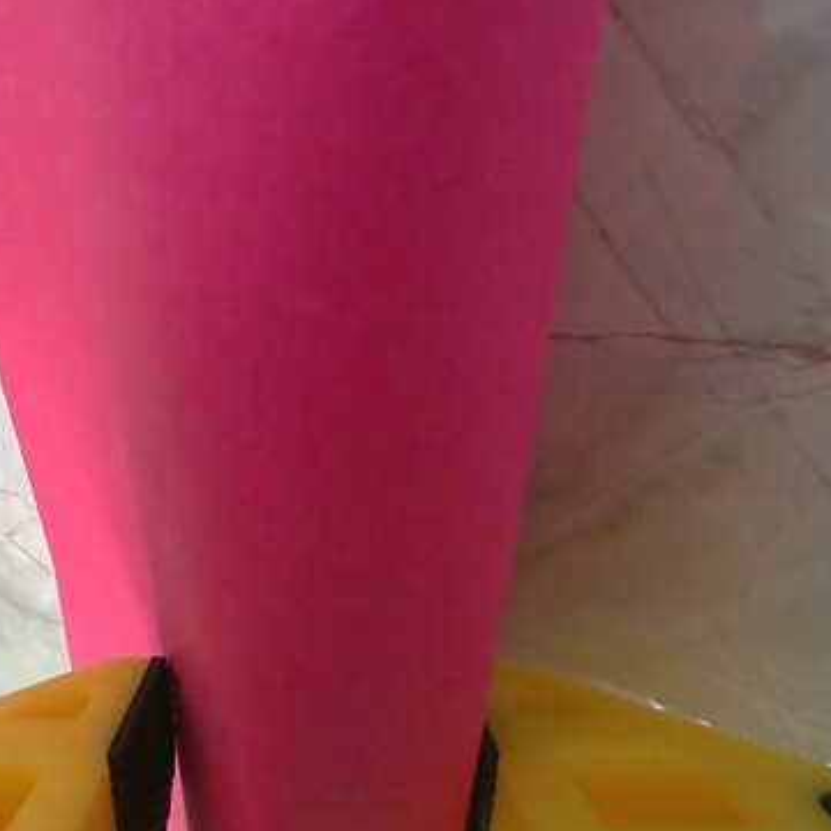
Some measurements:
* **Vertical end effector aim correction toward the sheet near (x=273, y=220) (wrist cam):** Up
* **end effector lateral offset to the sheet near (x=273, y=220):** 0.2 centimetres left
